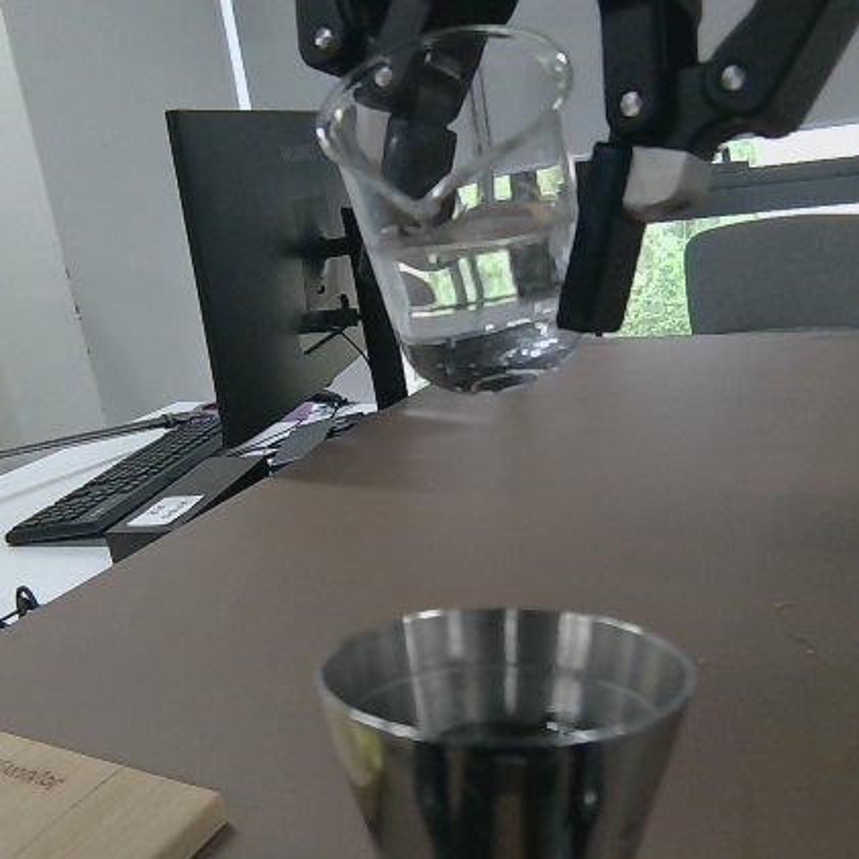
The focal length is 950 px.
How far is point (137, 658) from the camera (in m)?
0.61
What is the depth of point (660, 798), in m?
0.42
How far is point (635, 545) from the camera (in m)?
0.67
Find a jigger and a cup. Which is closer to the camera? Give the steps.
Jigger: pixel (539, 835), depth ≈ 12.1 cm
Cup: pixel (445, 141), depth ≈ 18.2 cm
Depths: 12.1 < 18.2
Closer: jigger
